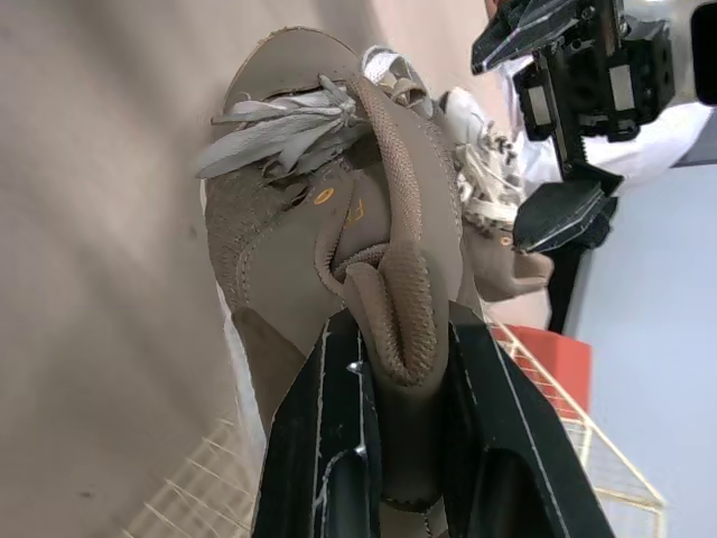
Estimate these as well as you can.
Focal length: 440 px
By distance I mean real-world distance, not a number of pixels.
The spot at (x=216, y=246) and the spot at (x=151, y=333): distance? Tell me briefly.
Straight line: 5.0 inches.

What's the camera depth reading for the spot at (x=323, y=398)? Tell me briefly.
Depth: 2.4 inches.

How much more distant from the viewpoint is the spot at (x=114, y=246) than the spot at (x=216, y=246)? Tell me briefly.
Approximately 3.3 inches.

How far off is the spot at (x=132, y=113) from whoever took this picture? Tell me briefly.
It's 8.9 inches away.

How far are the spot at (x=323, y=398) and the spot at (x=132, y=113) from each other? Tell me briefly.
About 8.8 inches.

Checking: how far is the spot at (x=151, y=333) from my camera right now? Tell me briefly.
Roughly 9.4 inches.

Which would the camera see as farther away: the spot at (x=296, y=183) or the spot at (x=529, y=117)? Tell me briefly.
the spot at (x=529, y=117)

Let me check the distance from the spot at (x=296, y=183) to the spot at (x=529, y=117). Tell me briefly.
approx 5.4 inches

